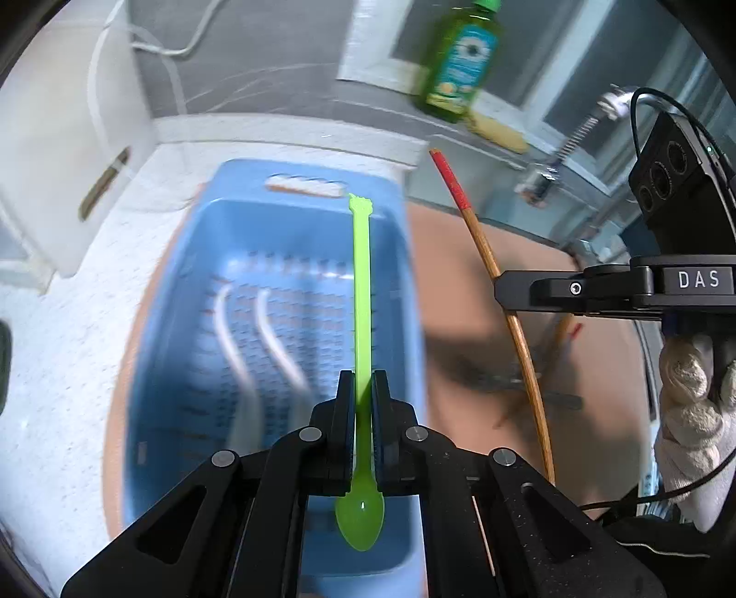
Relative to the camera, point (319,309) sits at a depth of 258 millimeters.
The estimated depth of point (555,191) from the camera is 258 millimeters.
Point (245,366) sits 214 millimeters from the camera.
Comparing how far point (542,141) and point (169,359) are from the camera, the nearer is point (169,359).
